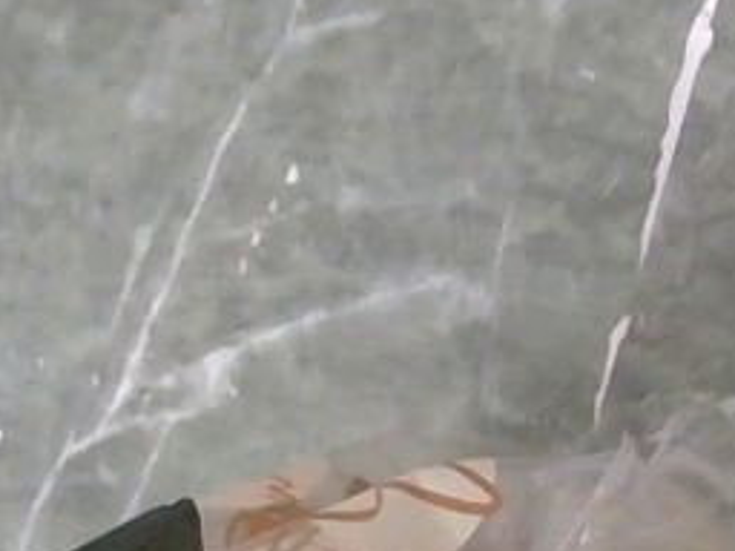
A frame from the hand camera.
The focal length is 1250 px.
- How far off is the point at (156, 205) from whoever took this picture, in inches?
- 14.5 in
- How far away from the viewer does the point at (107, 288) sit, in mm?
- 381 mm
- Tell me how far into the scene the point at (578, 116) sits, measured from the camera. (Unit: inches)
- 11.5 in
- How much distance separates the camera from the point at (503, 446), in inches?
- 12.2 in
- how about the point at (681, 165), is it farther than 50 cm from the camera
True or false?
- false
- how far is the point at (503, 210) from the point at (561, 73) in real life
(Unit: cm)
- 3.6 cm
